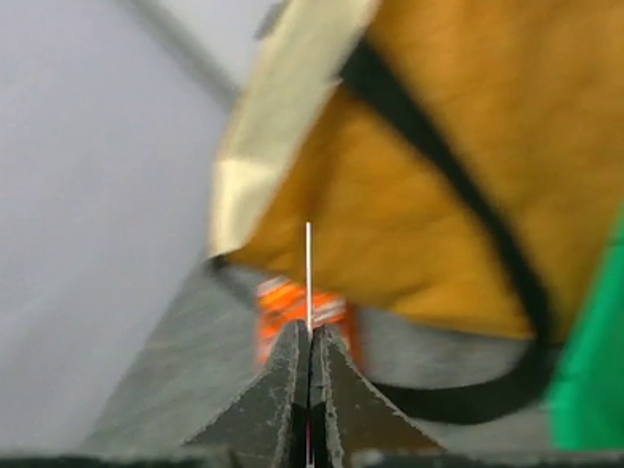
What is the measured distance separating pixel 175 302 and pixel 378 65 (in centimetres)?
58.6

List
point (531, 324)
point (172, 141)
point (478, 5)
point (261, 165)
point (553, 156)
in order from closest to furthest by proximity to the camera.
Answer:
point (478, 5)
point (553, 156)
point (531, 324)
point (261, 165)
point (172, 141)

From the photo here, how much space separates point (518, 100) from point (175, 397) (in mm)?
513

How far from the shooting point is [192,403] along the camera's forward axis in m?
0.67

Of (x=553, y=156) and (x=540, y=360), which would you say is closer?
(x=553, y=156)

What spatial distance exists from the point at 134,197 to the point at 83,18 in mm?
252

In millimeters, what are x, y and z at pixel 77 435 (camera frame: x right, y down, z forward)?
(-322, 277, 840)

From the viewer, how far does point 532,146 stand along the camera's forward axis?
36.0 cm

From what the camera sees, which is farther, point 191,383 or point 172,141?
point 172,141

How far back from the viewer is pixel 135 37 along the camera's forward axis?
0.91 metres

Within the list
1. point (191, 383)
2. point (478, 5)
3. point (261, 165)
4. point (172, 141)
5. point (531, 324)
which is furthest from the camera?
point (172, 141)

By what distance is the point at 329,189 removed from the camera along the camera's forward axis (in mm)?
370

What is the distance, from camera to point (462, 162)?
35.2 centimetres

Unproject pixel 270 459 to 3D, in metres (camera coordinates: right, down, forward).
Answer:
(-0.005, 0.027, 0.072)

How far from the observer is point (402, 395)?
1.474ft

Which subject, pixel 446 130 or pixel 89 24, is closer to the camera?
pixel 446 130

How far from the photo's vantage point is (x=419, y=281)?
1.356 ft

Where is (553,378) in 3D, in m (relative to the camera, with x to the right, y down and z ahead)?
(0.157, 0.094, 0.398)

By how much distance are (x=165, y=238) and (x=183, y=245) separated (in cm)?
3.0

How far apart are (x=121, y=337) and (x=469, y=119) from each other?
26.89 inches

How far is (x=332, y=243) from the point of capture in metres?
0.39

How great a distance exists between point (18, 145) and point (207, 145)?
0.918 ft

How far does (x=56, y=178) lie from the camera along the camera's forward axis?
838 mm
